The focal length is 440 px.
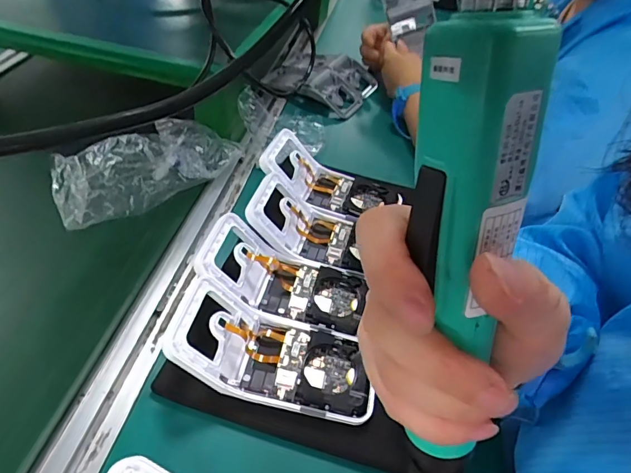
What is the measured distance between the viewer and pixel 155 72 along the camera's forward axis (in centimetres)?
52.8

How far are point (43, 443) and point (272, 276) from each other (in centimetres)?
22.7

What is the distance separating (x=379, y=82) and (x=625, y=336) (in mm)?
648

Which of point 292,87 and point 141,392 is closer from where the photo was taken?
point 141,392

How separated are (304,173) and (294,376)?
10.38 inches

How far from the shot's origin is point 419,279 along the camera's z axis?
0.133 metres

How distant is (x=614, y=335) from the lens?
0.873 feet

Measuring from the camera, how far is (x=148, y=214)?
20.72 inches

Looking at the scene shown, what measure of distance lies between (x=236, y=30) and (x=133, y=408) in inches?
24.62

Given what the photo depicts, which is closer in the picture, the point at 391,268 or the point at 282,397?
the point at 391,268

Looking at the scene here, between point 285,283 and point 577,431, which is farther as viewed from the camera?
point 285,283

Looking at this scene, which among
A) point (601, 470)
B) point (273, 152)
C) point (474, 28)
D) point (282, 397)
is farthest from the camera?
point (273, 152)

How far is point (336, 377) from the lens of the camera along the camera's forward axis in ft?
1.211

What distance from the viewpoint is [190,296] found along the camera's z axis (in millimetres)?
365

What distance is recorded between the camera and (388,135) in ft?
2.275

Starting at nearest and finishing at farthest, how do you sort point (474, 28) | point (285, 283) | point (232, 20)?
1. point (474, 28)
2. point (285, 283)
3. point (232, 20)

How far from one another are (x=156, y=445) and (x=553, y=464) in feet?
0.898

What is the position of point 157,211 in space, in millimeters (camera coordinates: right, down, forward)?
(-188, -30, 528)

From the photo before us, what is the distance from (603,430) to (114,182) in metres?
0.506

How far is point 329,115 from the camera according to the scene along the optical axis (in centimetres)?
71.9

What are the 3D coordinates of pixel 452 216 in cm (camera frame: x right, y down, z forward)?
(4.0, -0.6, 12.9)

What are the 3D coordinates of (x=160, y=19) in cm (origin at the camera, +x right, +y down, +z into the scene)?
(-23.9, -33.5, 68.3)

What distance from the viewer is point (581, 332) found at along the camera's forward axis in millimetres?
253
